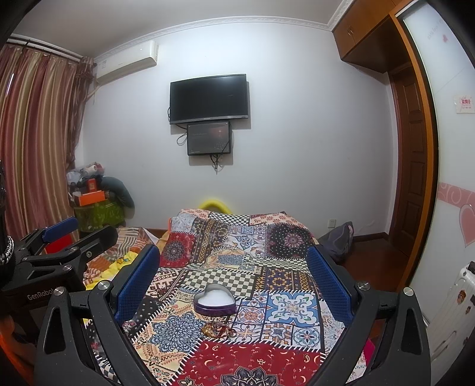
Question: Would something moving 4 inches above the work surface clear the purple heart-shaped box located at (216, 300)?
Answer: yep

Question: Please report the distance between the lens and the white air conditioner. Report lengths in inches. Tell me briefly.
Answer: I'd say 53.0 inches.

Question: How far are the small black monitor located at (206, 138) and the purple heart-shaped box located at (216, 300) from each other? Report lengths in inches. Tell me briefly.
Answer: ~55.1 inches

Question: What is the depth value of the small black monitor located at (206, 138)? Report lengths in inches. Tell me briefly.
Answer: Somewhere near 61.4 inches.

